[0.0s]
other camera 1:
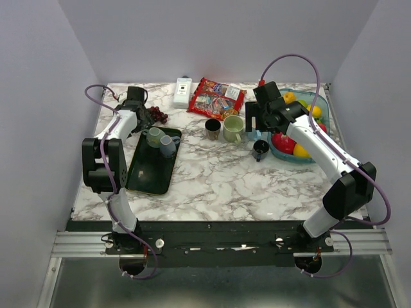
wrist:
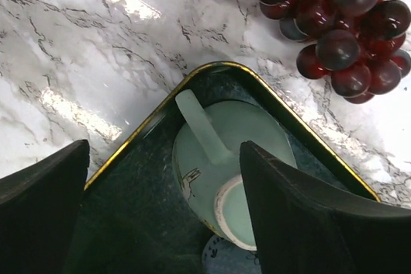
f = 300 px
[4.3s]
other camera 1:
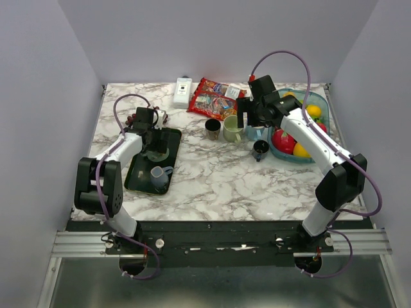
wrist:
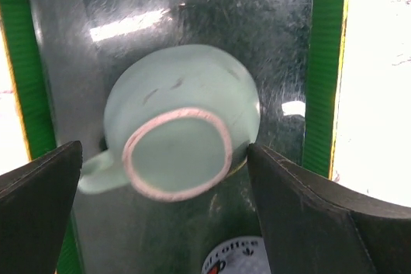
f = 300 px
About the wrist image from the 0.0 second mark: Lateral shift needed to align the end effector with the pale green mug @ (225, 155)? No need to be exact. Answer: The sideways correction needed to align the end effector with the pale green mug @ (225, 155) is 33 mm to the right.
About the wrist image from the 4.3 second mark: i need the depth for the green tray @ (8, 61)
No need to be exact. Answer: The distance from the camera to the green tray @ (8, 61) is 169 mm.
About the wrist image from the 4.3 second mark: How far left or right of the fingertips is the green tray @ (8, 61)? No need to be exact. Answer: The lateral move that lines the hand up with the green tray @ (8, 61) is 88 mm to the left.
